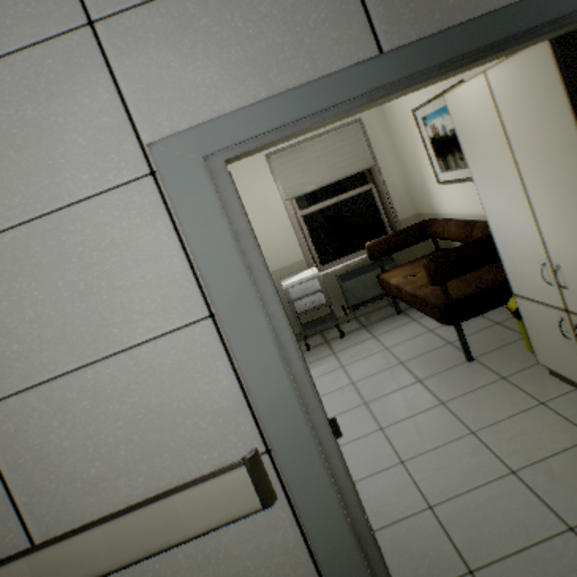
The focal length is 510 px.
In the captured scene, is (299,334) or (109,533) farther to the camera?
(299,334)

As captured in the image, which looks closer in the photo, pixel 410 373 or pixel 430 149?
pixel 410 373

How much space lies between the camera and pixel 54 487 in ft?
5.53

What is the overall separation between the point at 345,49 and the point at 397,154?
5.28 m

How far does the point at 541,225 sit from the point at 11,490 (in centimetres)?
282

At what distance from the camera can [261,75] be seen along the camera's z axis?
5.03ft

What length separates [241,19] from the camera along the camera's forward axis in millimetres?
1501

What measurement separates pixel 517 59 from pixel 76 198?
86.4 inches

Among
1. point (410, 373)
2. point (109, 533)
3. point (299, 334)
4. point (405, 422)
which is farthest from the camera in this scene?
point (299, 334)

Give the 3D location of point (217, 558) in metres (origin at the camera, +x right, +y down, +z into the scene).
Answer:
(-0.24, 0.89, 1.77)

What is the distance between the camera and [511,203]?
3110 mm

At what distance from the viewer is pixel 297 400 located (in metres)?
1.68

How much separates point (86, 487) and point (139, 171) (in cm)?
104

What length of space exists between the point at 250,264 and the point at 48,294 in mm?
642

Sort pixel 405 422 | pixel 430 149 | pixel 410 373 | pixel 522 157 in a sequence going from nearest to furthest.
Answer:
pixel 522 157, pixel 405 422, pixel 410 373, pixel 430 149

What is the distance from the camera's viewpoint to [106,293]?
1.60 m

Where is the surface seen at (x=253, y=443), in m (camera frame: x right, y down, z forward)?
(-0.12, 0.50, 1.72)

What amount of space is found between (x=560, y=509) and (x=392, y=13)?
240cm

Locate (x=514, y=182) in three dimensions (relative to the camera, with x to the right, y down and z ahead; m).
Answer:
(1.33, -0.64, 2.97)

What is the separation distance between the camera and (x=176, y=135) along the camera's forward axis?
1514mm

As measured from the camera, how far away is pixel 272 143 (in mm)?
1610

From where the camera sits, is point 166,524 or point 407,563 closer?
point 166,524

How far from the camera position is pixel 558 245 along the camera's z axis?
9.26 feet
